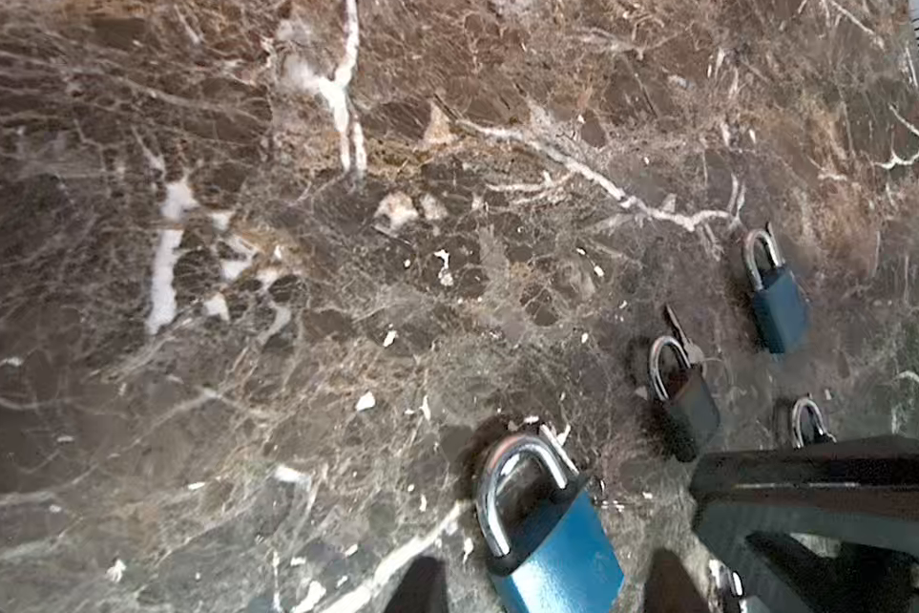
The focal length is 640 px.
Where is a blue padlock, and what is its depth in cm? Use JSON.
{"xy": [557, 589], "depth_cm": 21.9}
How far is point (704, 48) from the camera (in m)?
0.376
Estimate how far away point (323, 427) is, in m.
0.192
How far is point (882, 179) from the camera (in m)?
0.523
